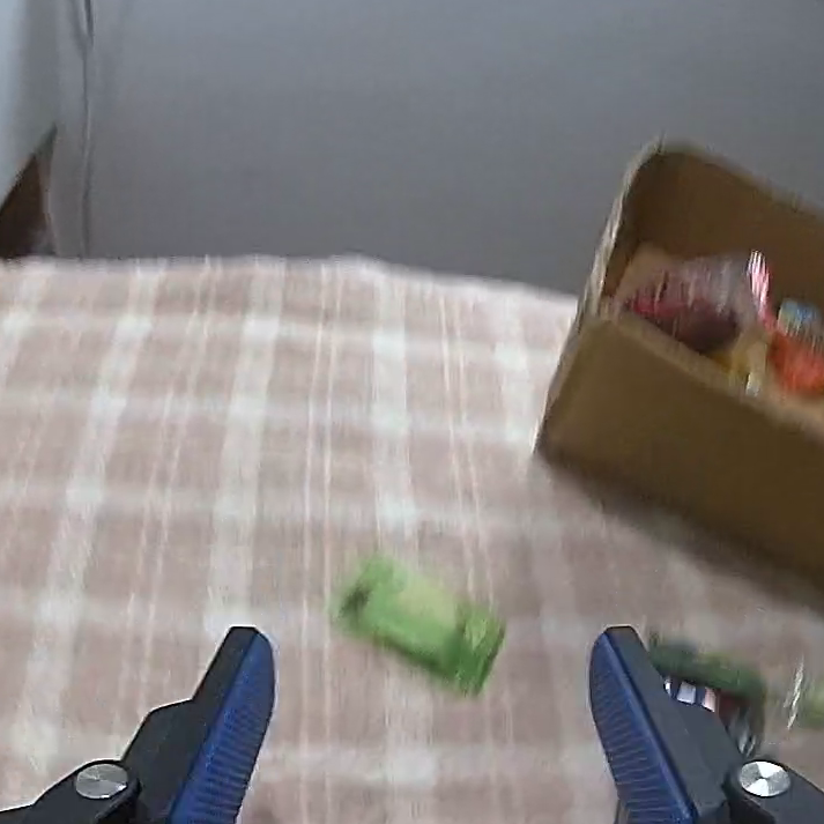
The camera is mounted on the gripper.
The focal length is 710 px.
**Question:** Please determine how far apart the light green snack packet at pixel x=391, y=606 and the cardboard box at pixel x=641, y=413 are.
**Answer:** 96mm.

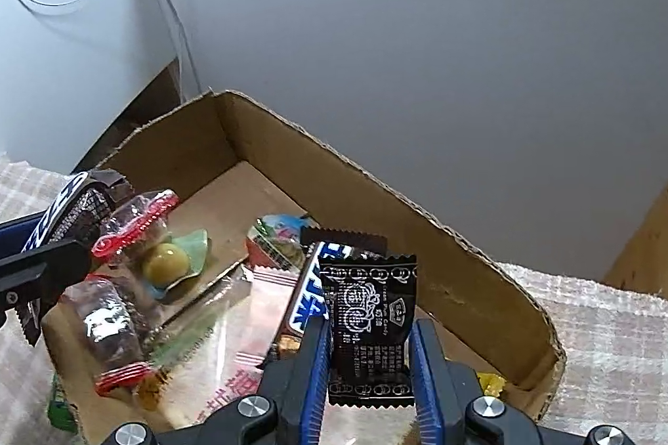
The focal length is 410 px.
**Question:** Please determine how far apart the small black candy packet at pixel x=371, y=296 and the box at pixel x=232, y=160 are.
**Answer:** 209mm.

